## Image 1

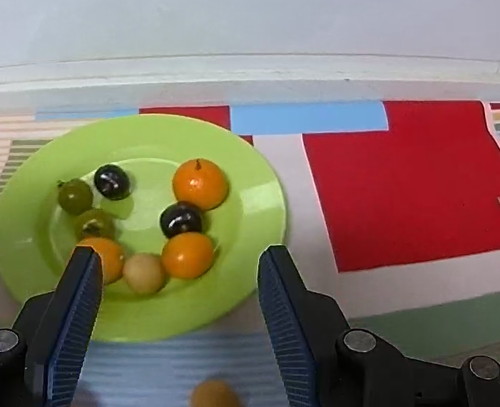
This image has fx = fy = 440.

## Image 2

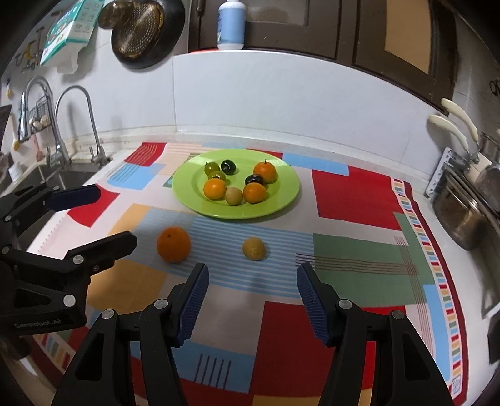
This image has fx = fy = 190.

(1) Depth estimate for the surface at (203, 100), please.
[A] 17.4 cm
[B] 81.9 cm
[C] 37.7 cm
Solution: C
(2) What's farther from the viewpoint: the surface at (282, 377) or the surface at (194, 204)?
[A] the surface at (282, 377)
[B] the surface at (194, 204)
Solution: B
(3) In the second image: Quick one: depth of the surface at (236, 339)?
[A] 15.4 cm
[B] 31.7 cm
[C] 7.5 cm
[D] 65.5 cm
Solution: A
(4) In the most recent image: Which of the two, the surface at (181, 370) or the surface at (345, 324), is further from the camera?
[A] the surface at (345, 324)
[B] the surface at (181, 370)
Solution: B
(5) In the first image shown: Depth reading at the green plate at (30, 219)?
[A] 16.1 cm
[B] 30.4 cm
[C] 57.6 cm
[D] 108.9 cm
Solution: B
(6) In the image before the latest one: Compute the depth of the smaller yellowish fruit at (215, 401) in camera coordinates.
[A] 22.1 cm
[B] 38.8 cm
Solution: A
